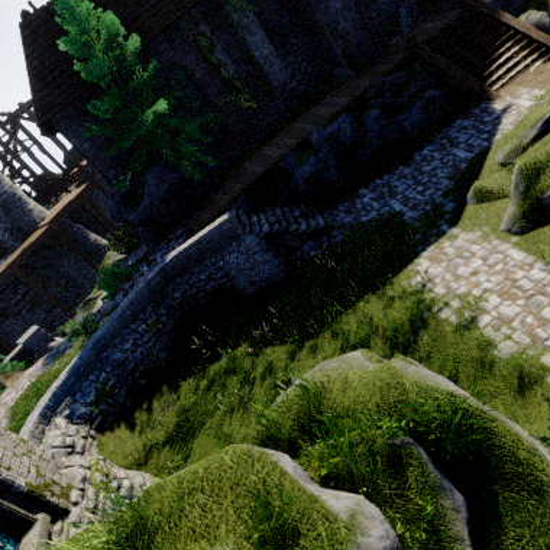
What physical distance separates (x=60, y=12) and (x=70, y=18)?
0.35 metres

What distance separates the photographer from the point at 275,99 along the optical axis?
2381 cm

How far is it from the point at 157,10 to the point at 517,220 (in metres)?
18.0

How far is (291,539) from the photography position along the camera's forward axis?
437 cm

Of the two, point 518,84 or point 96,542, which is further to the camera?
point 518,84

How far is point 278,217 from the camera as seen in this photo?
1733 cm

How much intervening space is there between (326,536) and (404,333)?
22.8 ft

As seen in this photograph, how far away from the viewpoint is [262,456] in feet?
17.1

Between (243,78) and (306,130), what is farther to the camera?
(243,78)

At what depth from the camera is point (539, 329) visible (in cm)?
806

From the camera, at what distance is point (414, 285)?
11526 millimetres

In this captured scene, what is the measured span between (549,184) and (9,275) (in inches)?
1239

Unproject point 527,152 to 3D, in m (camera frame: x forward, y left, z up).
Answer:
(12.62, -7.15, 3.41)

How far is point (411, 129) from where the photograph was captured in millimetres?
17459

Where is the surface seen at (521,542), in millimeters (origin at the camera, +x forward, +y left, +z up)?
(4827, -2850, -3080)

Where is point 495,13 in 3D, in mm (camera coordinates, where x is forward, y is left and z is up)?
(18212, -8770, 10196)

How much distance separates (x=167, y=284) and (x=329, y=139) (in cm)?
810

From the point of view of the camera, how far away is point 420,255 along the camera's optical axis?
12397 mm

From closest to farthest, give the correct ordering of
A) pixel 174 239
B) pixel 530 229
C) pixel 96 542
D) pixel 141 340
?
1. pixel 96 542
2. pixel 530 229
3. pixel 141 340
4. pixel 174 239

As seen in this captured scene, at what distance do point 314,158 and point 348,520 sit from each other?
50.1 ft

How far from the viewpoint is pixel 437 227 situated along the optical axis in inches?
507

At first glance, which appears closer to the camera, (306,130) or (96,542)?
(96,542)

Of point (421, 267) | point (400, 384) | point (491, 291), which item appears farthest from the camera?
point (421, 267)
